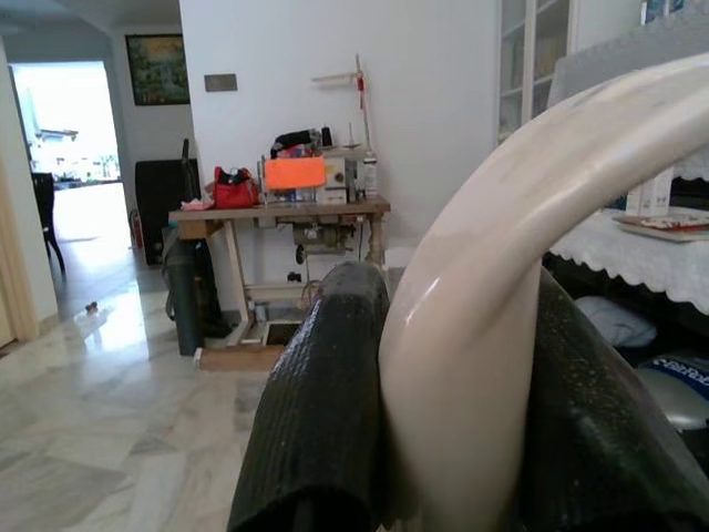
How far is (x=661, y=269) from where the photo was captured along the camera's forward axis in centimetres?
83.8

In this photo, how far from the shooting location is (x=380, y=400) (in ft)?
0.202

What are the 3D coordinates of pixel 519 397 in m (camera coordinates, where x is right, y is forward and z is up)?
(0.022, 0.060, -0.019)

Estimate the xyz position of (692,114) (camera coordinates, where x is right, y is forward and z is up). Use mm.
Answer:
(47, 63, 20)

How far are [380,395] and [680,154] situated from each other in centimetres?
5.7

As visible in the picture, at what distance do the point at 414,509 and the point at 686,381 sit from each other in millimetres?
989

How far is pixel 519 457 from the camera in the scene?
0.061 metres

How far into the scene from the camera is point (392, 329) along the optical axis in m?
0.062

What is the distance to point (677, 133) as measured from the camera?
6.4 cm

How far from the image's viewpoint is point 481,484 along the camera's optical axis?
0.060m

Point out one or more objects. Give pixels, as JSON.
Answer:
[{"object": "dustpan handle", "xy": [497, 276]}]

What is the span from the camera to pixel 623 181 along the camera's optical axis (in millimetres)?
69

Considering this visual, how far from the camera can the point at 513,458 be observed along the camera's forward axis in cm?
6.1
